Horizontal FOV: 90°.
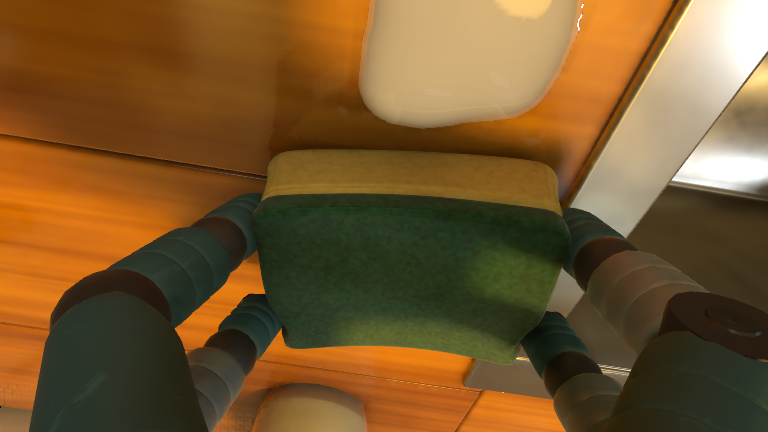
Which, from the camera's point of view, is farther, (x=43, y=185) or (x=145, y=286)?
(x=43, y=185)

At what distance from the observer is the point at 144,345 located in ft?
0.187

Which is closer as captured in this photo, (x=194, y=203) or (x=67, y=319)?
(x=67, y=319)

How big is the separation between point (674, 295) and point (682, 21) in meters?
0.066

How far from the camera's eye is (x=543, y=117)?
0.114m

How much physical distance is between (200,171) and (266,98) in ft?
0.133

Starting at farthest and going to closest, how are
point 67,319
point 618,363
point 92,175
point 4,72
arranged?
point 618,363, point 92,175, point 4,72, point 67,319

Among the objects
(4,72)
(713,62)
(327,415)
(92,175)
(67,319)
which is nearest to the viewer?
(67,319)

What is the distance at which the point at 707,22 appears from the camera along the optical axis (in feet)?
0.299

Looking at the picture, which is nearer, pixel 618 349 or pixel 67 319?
pixel 67 319

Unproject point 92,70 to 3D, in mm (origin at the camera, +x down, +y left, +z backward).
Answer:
(-43, 87, -115)

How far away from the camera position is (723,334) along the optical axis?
0.061m

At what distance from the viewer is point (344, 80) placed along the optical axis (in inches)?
4.38

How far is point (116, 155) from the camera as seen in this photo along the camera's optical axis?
136 millimetres

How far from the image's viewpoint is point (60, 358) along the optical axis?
55 millimetres

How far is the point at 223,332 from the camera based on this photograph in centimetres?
11.5

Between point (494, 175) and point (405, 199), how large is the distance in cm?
2.8

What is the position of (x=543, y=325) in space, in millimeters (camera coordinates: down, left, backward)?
(34, -50, -122)

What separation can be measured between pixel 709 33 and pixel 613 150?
0.034 m

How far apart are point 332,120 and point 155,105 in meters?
0.056

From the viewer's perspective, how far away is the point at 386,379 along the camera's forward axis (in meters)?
0.223

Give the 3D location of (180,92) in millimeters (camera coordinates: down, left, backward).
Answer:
(-37, 62, -118)

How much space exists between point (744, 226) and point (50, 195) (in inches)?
17.34
